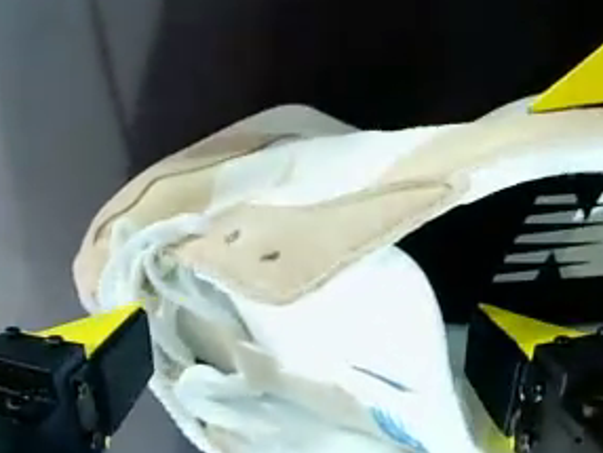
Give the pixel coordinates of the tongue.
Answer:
(334, 451)

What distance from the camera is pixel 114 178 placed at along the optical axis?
265 mm

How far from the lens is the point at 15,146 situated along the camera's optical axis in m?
0.34

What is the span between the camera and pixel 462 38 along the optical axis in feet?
0.48

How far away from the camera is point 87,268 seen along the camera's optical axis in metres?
0.18

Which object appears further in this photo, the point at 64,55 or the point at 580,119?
the point at 64,55

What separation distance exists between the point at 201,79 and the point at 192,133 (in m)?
0.03

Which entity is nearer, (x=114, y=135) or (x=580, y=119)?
(x=580, y=119)

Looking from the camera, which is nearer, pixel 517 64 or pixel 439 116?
pixel 517 64

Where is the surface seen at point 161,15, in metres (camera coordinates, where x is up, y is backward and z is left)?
(0.111, -0.214, 0.077)

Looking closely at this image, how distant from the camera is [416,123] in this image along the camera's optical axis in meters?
0.17

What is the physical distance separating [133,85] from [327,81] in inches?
4.92

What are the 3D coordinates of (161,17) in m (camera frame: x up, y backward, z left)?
(0.110, -0.214, 0.077)

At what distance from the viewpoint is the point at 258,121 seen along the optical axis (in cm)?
18.5

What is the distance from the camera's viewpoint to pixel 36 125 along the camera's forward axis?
306 millimetres

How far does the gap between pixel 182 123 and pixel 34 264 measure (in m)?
0.25

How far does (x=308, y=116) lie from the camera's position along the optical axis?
0.577 ft

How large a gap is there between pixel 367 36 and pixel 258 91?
58mm
